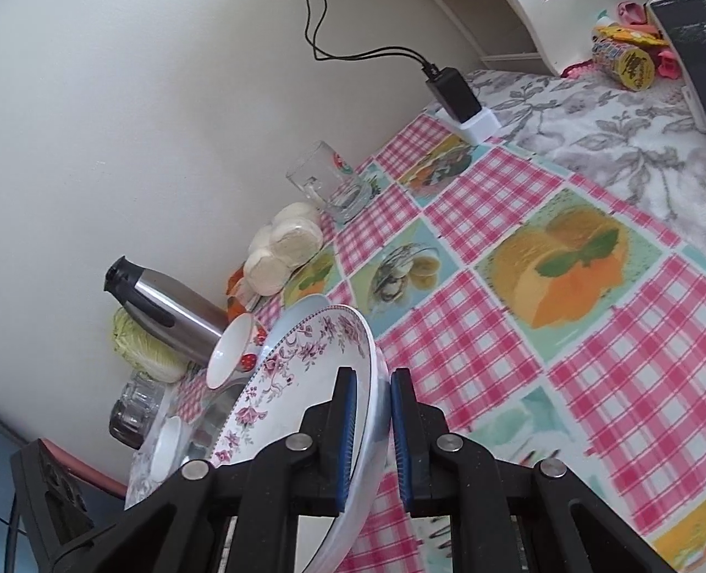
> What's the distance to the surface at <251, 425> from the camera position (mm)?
215 millimeters
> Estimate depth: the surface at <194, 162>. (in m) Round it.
0.61 meters
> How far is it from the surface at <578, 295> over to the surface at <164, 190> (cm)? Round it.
74 centimeters
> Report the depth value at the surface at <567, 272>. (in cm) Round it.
21 centimeters
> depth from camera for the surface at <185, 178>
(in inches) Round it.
25 inches
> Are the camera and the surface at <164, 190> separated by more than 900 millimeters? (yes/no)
no
